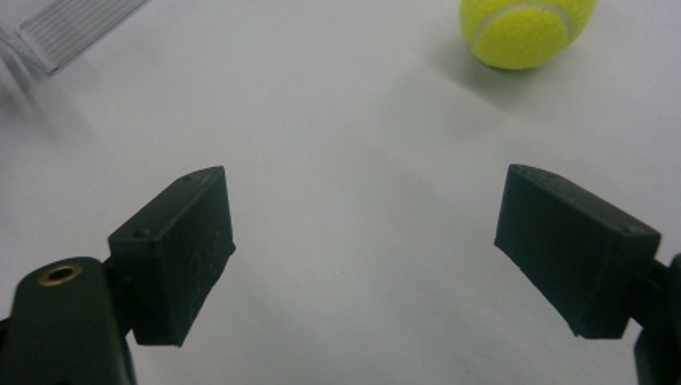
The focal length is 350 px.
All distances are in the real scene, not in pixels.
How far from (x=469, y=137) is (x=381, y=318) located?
0.112 m

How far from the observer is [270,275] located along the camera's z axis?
0.617ft

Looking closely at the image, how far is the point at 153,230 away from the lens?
68 millimetres

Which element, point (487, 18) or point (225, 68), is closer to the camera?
point (487, 18)

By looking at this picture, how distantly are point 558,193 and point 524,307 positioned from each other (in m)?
0.101

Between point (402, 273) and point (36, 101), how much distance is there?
332mm

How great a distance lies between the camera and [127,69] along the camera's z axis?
0.286 m

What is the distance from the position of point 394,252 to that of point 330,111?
0.332ft

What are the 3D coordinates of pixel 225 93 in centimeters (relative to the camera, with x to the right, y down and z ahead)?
(-8.2, -7.1, 25.1)

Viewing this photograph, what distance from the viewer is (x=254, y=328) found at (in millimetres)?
178

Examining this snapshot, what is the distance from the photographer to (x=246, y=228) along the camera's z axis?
20.3 cm

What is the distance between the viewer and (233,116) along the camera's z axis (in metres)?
0.241

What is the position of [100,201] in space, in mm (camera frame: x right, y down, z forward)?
(-162, 6, 234)

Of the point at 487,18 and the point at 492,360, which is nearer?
the point at 492,360

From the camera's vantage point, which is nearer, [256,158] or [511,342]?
[511,342]

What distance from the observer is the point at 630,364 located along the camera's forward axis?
0.468 ft

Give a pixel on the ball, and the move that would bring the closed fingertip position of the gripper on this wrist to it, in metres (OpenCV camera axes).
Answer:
(527, 29), offset (0.082, -0.085, 0.056)

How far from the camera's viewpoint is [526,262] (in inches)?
3.57
